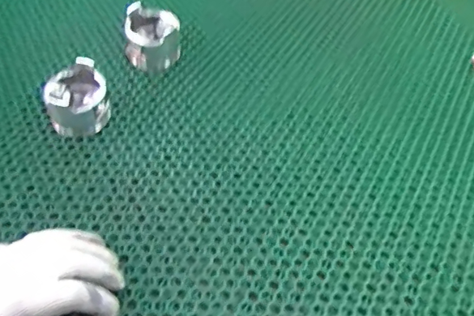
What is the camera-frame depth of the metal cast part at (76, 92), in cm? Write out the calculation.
Edge pixels: (77, 56), (77, 137)
Actual span across the view ≈ 8.6 cm
Apparent span = 137 - 56 = 81 px
Focal length ≈ 480 px
Distance = focal length · actual span / apparent span = 480 · 8.6 / 81 = 51.0 cm
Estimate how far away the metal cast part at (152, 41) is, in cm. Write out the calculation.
Edge pixels: (140, 1), (141, 70)
Actual span across the view ≈ 8.3 cm
Apparent span = √((141 - 140)² + (70 - 1)²) = 69 px
Distance = focal length · actual span / apparent span = 480 · 8.3 / 69 = 57.7 cm
